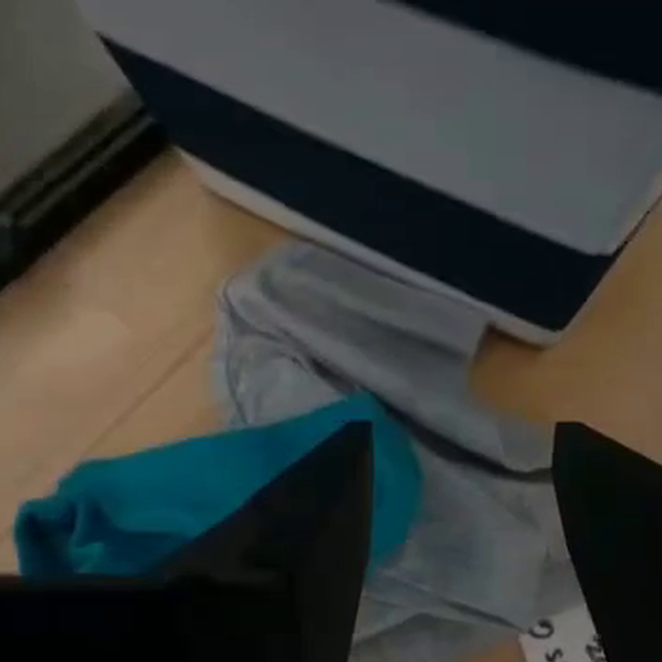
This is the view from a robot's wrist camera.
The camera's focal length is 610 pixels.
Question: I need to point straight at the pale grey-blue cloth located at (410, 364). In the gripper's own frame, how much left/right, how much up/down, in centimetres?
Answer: Left by 1.0 centimetres, down by 3.8 centimetres

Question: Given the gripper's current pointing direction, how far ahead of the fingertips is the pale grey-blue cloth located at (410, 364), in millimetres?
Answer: Approx. 138 millimetres

